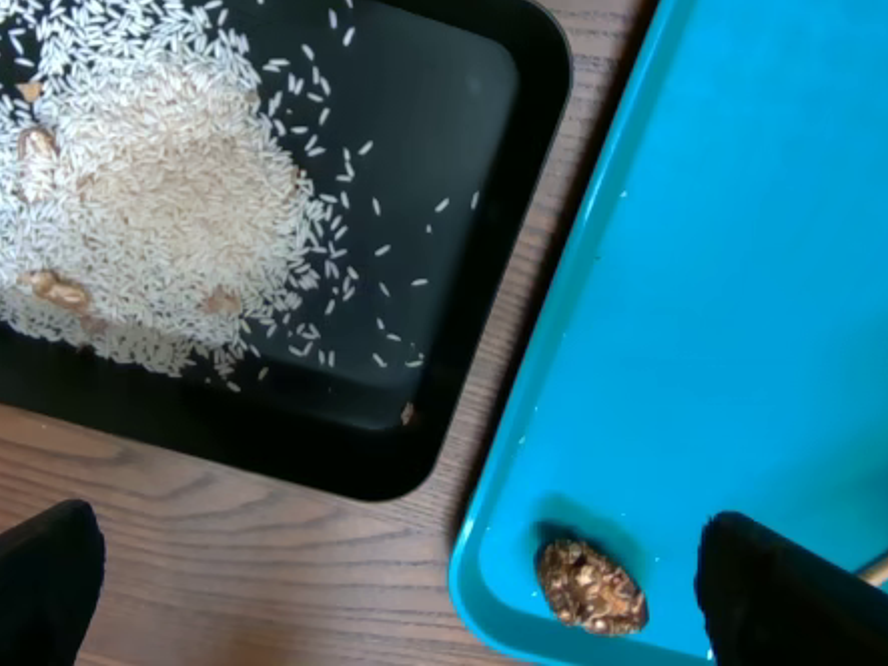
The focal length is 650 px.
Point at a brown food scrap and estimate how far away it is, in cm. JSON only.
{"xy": [594, 596], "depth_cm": 27.7}
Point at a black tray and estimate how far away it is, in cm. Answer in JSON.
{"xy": [448, 75], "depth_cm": 23.9}
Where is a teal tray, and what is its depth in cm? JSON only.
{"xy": [782, 374], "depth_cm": 27.5}
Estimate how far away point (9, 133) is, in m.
0.24
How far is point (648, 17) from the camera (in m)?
0.24
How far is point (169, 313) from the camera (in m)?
0.27
